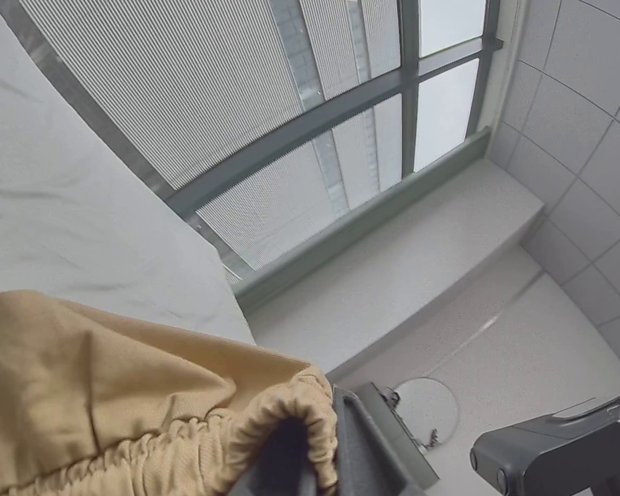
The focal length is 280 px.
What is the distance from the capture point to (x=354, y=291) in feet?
7.188

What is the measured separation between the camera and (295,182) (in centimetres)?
173.8

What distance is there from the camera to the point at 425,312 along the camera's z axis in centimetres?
220.9

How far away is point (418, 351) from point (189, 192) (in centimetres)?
240.4

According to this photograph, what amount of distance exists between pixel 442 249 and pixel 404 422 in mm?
1618

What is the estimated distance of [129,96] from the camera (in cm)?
96.8

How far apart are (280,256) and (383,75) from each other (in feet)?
4.738

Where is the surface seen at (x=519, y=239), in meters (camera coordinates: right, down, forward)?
(2.178, -0.088, 2.472)

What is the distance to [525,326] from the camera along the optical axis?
2.309 metres

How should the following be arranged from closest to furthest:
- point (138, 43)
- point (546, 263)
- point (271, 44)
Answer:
point (138, 43), point (271, 44), point (546, 263)

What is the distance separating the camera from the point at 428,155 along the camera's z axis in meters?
2.287

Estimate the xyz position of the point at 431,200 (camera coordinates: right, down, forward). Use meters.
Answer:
(1.103, -0.433, 2.390)

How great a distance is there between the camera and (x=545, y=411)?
74.72 inches

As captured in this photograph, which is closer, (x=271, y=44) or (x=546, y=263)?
(x=271, y=44)

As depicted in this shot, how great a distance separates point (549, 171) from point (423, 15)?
1616 mm

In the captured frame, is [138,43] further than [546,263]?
No

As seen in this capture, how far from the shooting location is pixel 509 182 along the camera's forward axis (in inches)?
89.10

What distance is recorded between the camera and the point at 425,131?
206.0cm

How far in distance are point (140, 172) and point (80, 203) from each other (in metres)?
0.749

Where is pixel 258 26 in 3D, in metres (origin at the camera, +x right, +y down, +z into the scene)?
(-0.237, -0.985, 1.033)

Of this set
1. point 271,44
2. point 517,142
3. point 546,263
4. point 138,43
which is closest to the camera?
point 138,43

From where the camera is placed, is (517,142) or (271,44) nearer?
(271,44)

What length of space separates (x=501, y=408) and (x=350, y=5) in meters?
3.297
